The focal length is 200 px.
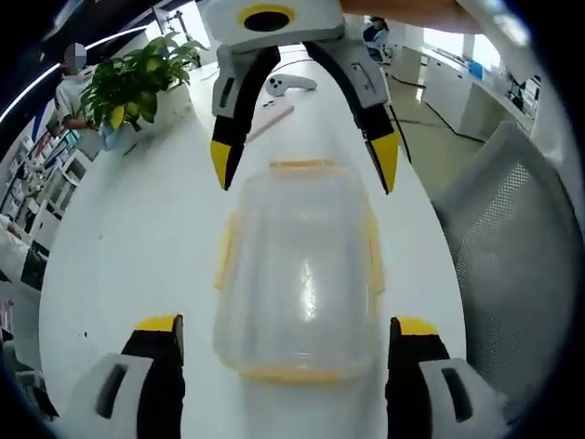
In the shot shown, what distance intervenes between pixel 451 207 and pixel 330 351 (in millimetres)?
233

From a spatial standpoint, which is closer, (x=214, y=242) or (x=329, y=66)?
(x=329, y=66)

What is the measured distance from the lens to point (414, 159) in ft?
4.718

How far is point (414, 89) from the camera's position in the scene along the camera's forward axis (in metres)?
2.333

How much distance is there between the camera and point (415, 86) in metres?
2.421

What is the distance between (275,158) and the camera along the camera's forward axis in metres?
0.299

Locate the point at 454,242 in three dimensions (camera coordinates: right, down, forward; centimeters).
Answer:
(22.7, 2.9, 20.5)

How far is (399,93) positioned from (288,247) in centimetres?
324.1

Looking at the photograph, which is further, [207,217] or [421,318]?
[207,217]

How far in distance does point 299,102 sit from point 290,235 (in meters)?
0.347

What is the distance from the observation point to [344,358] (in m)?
0.146

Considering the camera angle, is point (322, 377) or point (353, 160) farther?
point (353, 160)

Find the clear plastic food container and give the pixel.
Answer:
(297,267)

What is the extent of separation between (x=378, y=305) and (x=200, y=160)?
36.3 centimetres

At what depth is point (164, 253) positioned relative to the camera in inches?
9.09

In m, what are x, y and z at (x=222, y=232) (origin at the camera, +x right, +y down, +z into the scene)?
(-0.088, 0.017, 0.237)

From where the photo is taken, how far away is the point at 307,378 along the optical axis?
5.51 inches

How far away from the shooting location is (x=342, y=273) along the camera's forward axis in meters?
0.193
